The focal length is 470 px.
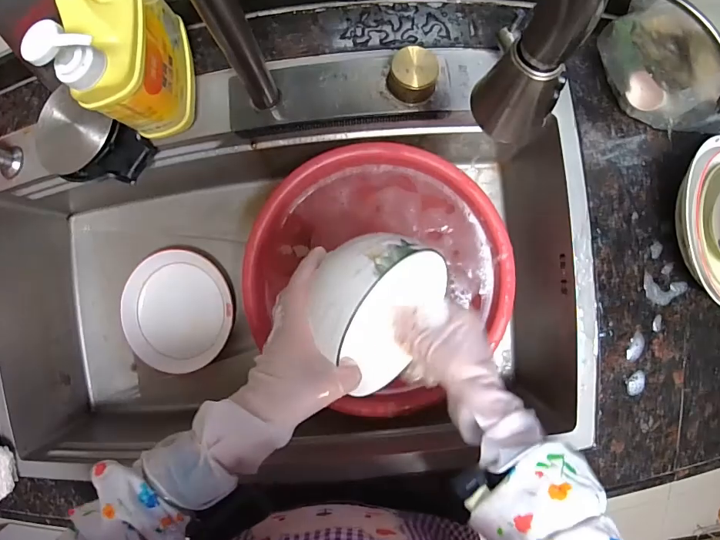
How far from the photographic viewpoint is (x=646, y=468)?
1.509ft

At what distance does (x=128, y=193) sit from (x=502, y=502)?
65.0cm

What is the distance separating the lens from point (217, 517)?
332mm

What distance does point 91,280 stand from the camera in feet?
2.20

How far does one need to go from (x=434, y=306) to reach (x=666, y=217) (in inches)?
11.78

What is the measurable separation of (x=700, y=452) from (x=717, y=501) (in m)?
1.18

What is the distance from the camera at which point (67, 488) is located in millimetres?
463

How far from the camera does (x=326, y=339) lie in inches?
14.62

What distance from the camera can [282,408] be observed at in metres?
0.35

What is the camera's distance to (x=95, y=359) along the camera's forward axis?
662 millimetres

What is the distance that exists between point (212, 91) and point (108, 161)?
13.5 cm

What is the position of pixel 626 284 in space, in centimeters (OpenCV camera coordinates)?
(29.4, 0.7, 46.2)

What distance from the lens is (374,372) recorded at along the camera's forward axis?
0.46m

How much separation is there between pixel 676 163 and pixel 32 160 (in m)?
0.77

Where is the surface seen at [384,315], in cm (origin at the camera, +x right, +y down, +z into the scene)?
(2.5, 4.8, 49.3)

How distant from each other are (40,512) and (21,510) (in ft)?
0.14

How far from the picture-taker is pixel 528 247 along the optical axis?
0.60 metres

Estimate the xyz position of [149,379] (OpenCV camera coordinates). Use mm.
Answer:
(-327, 162, 664)
